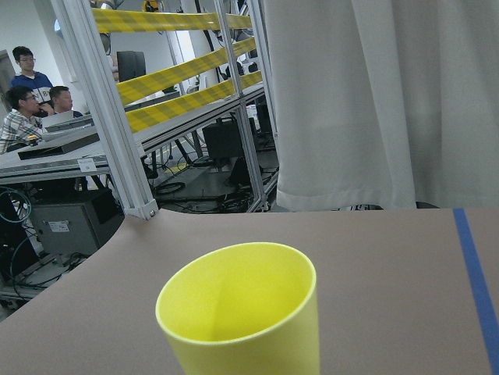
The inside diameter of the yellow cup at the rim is 7cm.
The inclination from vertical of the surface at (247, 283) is 8 degrees.
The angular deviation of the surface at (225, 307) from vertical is 7 degrees.
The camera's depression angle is 18 degrees.
